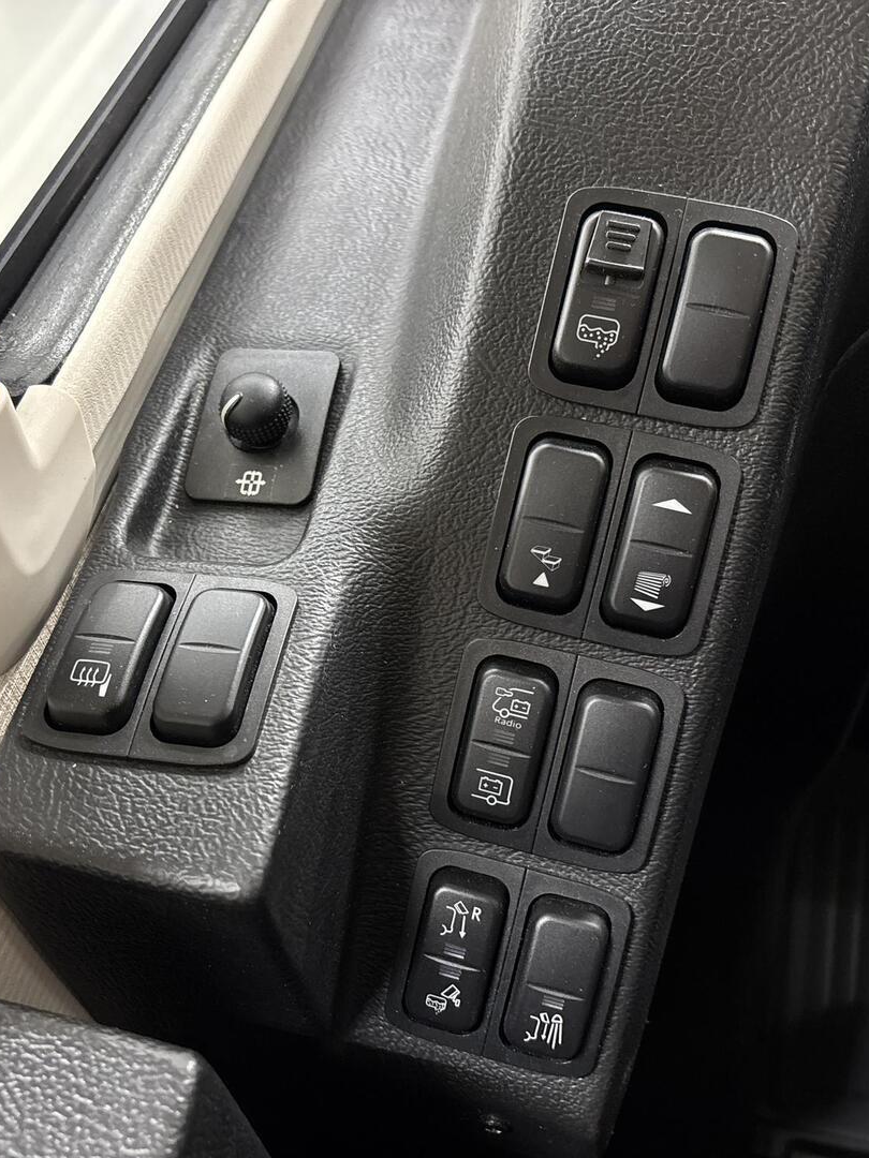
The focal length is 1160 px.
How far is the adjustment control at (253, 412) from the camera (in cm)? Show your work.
Edges: (258, 372), (258, 453)
Actual size ≈ 2.4 cm
Apparent size = 453 - 372 = 81 px
Depth = focal length × actual size / apparent size = 1160 × 2.4 / 81 = 34.4 cm
